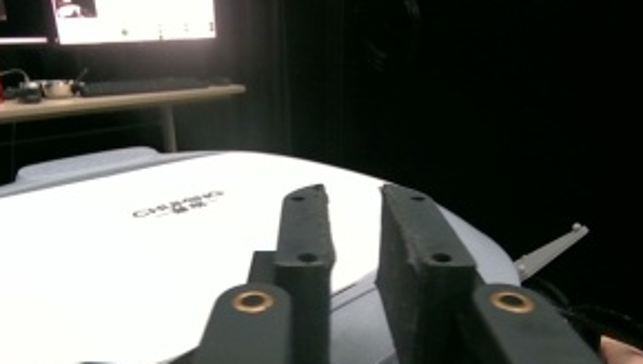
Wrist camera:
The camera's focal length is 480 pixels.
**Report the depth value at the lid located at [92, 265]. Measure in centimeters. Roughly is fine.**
14 centimeters.

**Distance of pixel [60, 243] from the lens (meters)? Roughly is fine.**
0.16 meters.

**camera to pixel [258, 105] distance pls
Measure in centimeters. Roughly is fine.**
206 centimeters.

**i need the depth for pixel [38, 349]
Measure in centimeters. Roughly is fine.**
11 centimeters.

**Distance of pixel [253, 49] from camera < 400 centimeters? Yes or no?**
Yes.

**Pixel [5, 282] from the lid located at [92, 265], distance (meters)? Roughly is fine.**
0.02 meters.

